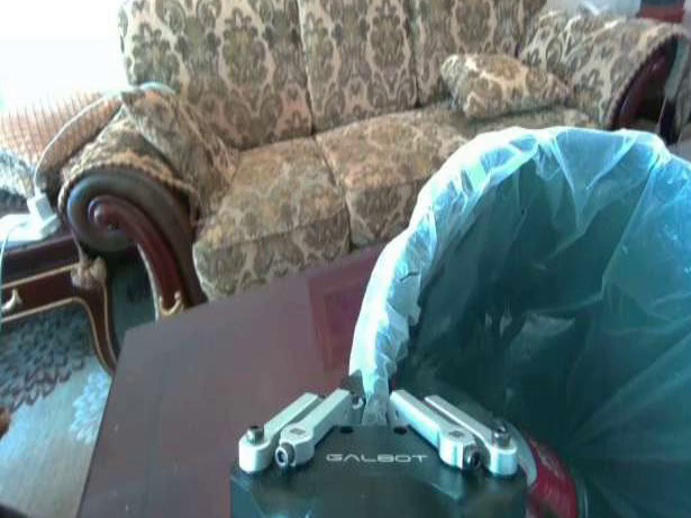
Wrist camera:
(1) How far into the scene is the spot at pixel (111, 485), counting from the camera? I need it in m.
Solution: 0.54 metres
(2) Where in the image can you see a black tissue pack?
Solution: Not visible
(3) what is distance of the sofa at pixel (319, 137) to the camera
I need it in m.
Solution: 1.63 metres
